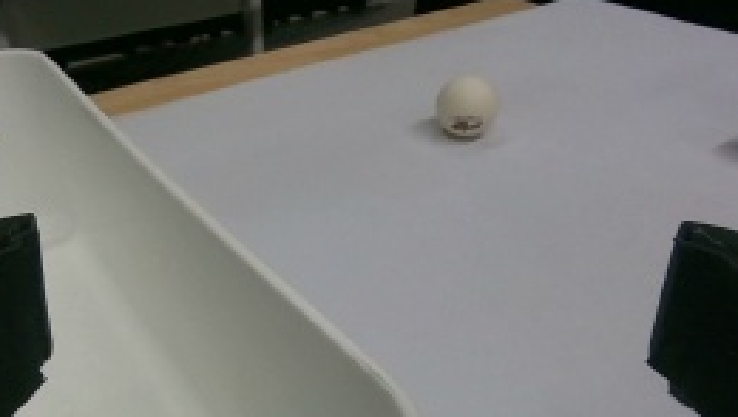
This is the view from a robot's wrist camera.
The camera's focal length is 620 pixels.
(1) Judge whether the point at [574, 83] lies more than 20 cm away from the camera. Answer yes or no.
Solution: Yes.
(2) Say how far the point at [574, 83] is from the point at [412, 285].
Solution: Roughly 29.9 cm.
(3) What's the straight distance from the point at [427, 384] over to the point at [80, 358]?
Solution: Roughly 14.3 cm.
(4) I want to know how far the point at [412, 285] is from the camera.
Solution: Roughly 29.8 cm.
(5) How far is it from the point at [384, 95] over to the point at [489, 18]?
Solution: Roughly 29.4 cm.
(6) Camera-to-point at [80, 358] range?
Solution: Roughly 24.3 cm.
(7) Camera distance of the point at [384, 95]?
Solution: Roughly 48.5 cm.
(8) Tell me if the point at [427, 384] is beyond 50 cm from the camera. Answer yes or no.
Solution: No.
